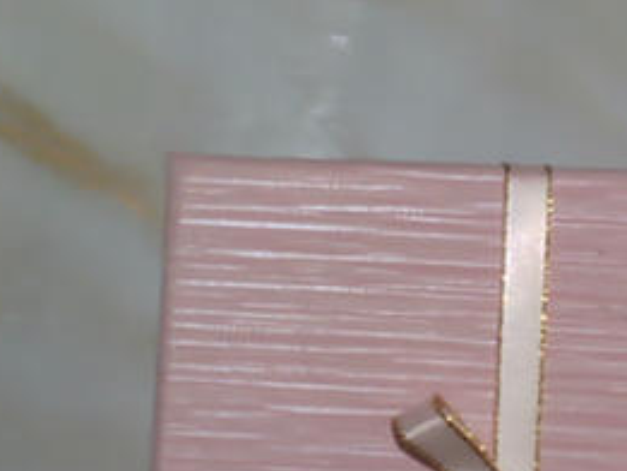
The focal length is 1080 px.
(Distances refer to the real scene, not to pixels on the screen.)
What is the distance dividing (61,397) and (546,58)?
16.2cm

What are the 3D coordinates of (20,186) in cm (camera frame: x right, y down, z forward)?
(-7.9, -1.3, 30.0)

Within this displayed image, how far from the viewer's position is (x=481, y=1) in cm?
30.8

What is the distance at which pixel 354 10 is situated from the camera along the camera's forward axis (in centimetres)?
30.8

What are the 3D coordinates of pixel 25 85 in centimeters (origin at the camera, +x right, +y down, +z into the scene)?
(-7.9, -4.1, 30.5)

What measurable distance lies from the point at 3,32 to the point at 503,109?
0.139 meters

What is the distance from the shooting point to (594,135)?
30.2 centimetres

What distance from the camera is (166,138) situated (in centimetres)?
30.2

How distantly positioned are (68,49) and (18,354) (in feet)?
0.278

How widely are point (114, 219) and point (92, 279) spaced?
1.7 cm

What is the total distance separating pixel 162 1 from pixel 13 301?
92 millimetres

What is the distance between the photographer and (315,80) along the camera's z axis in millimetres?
305

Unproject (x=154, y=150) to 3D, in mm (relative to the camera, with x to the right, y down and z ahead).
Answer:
(-43, -23, 302)

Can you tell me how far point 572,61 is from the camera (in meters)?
0.305

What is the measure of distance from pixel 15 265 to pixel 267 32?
0.094m

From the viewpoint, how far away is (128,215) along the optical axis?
0.980 ft

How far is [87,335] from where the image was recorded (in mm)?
294

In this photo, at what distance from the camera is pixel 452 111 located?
30.3cm
